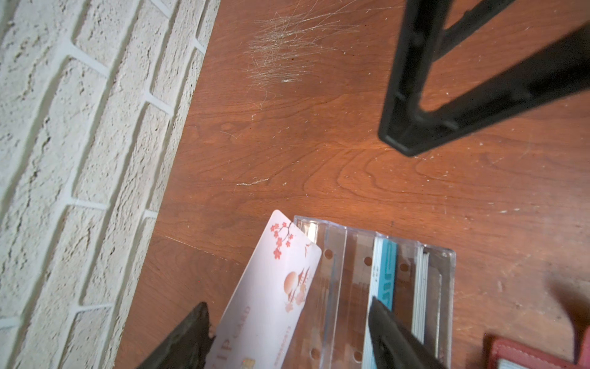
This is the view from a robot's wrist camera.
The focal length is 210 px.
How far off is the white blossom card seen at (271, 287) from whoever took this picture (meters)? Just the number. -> 0.109
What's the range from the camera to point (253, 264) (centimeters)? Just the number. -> 10.5
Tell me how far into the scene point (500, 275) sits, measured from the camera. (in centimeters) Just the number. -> 15.7
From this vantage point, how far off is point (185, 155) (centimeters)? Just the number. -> 35.7
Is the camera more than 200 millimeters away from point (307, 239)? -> no
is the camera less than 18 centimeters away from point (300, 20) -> no
